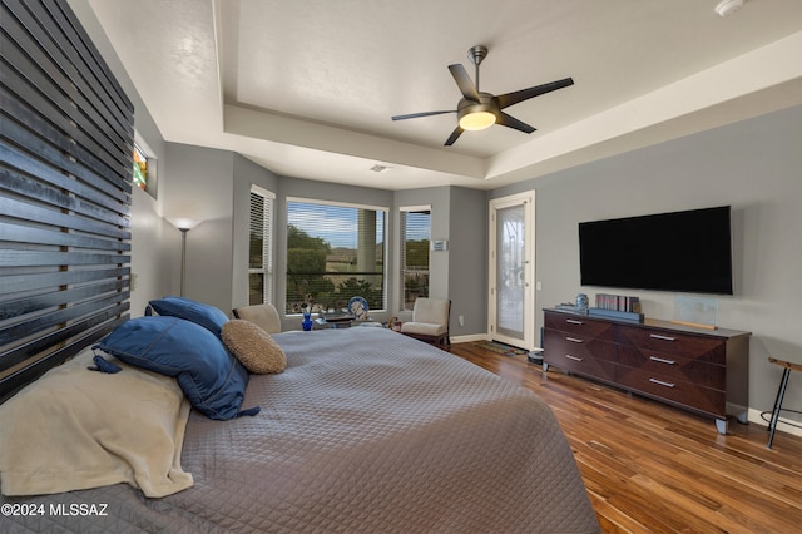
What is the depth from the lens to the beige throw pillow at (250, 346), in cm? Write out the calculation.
Edges: (230, 320), (280, 373)
Actual span across the view ≈ 38.5 cm
Apparent span = √((280 − 230)² + (373 − 320)²) = 73 px
Focal length ≈ 340 px
Distance = focal length × actual span ÷ apparent span = 340 × 38.5 ÷ 73 = 179.3 cm
